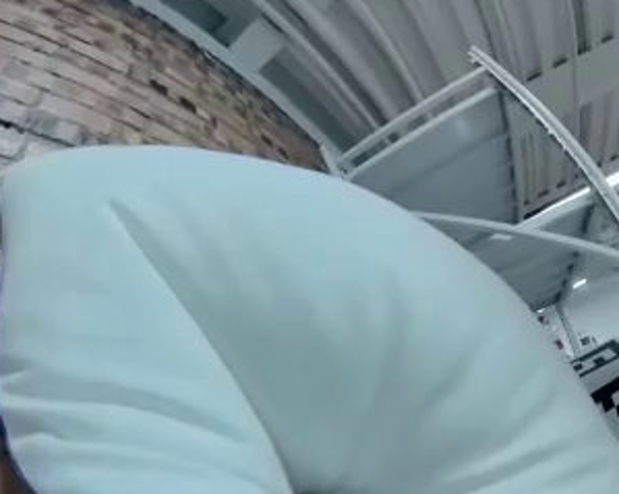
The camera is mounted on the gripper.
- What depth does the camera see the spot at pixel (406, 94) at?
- 173.5cm
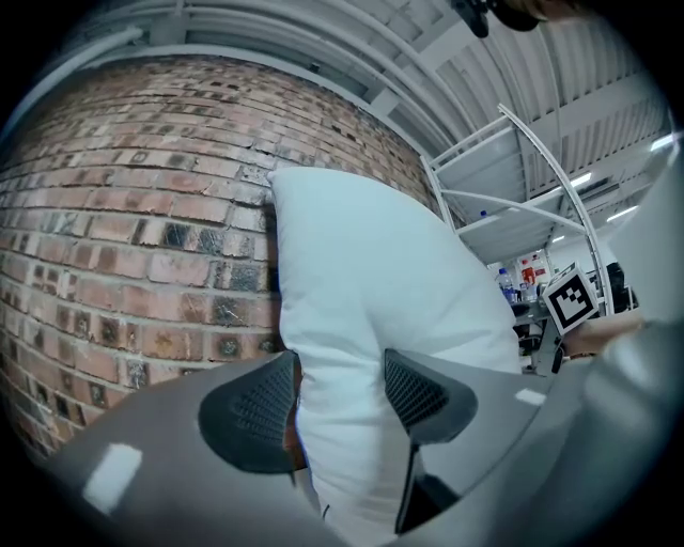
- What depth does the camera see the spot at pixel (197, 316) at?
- 20.6cm
